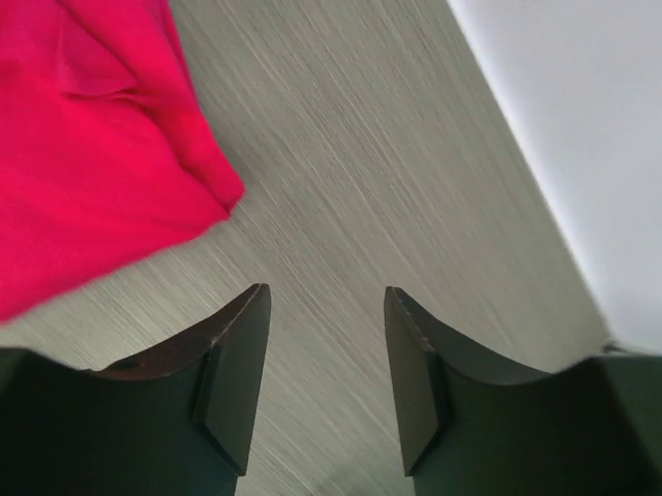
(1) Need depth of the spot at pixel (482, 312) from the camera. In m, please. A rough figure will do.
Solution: Looks like 0.46 meters.
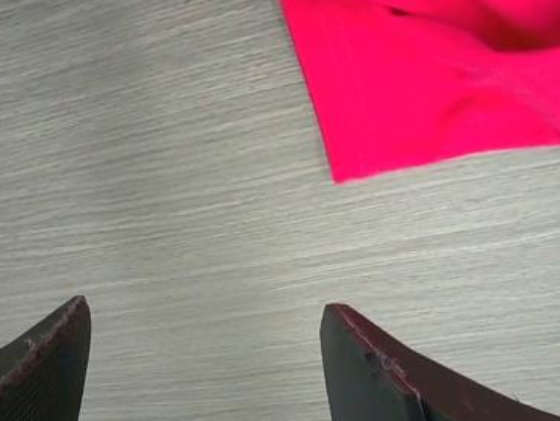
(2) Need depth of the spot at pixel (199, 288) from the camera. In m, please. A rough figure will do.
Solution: Looks like 0.33 meters.
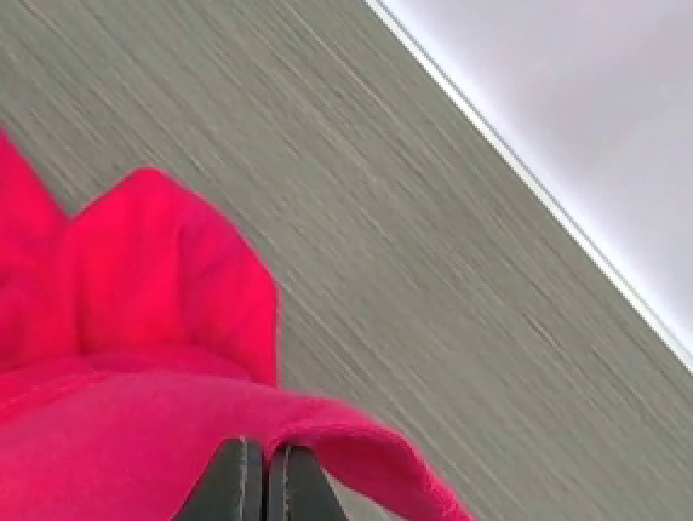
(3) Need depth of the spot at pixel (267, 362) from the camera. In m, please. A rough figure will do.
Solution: Looks like 0.47 meters.
